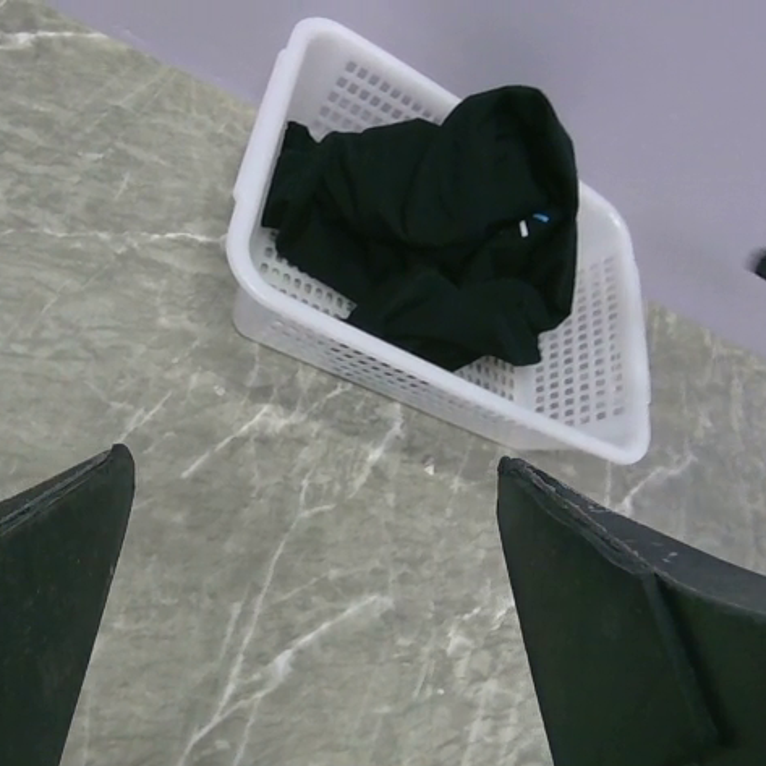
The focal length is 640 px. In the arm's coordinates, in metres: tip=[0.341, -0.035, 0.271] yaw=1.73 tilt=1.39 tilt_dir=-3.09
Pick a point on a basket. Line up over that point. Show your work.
Basket: at (583, 376)
Where the gripper would land: (97, 607)
Gap right in the picture ≈ 0.349 m
Gap up in the picture ≈ 0.211 m
Picture right, in the arm's axes = (cos(yaw), sin(yaw)) = (cos(1.73), sin(1.73)) = (-0.159, 0.987)
Picture up, in the arm's axes = (-sin(yaw), cos(yaw)) = (-0.987, -0.159)
Move = gap right × picture right + gap up × picture up = 0.349 × (-0.159, 0.987) + 0.211 × (-0.987, -0.159) = (-0.264, 0.311) m
New position = tip + move = (0.341, -0.035) + (-0.264, 0.311) = (0.077, 0.276) m
Length of the move = √((-0.264)² + 0.311²) = 0.408 m
Already lined up (within 0.02 m)? 0.408 ≥ 0.02, so no
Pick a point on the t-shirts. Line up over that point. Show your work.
T-shirts: at (446, 219)
Where the gripper would land: (97, 607)
Gap right in the picture ≈ 0.176 m
Gap up in the picture ≈ 0.276 m
Picture right, in the arm's axes = (cos(yaw), sin(yaw)) = (cos(1.73), sin(1.73)) = (-0.159, 0.987)
Picture up, in the arm's axes = (-sin(yaw), cos(yaw)) = (-0.987, -0.159)
Move = gap right × picture right + gap up × picture up = 0.176 × (-0.159, 0.987) + 0.276 × (-0.987, -0.159) = (-0.300, 0.130) m
New position = tip + move = (0.341, -0.035) + (-0.300, 0.130) = (0.041, 0.095) m
Length of the move = √((-0.300)² + 0.130²) = 0.327 m
Already lined up (within 0.02 m)? 0.327 ≥ 0.02, so no
